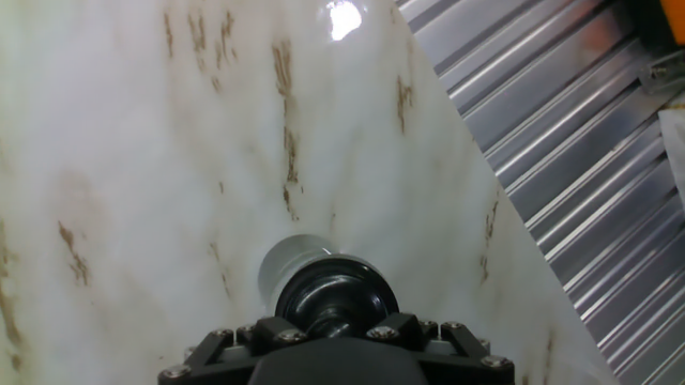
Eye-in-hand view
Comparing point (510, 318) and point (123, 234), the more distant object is point (510, 318).
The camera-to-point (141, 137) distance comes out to 31.3 cm.
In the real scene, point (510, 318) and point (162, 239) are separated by 29.7 cm, point to point.
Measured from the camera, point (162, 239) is 32.6 cm away.
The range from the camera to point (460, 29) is 37.6 cm.
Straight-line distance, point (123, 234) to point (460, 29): 28.7 cm.
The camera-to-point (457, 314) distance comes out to 40.9 cm.
